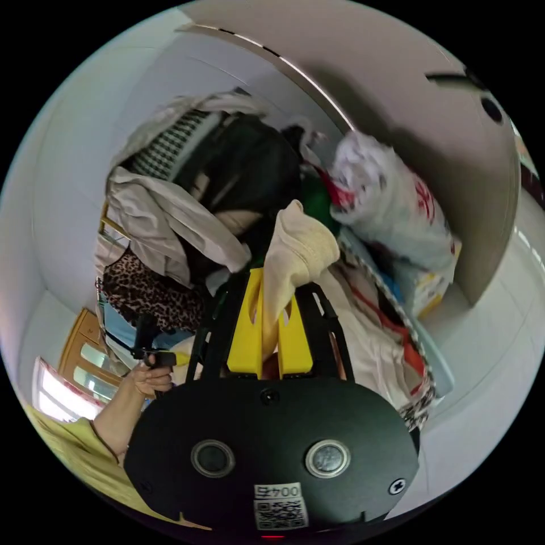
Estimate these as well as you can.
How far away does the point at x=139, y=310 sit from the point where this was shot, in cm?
About 48.6 cm from the camera.
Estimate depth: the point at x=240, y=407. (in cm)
Close to 4.1 cm.
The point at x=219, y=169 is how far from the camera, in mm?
356 mm, roughly.
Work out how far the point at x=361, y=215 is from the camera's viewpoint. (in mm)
About 320 mm.
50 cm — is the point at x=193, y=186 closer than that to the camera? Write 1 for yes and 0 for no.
1
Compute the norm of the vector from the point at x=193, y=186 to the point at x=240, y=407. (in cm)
My estimate is 48.4 cm.
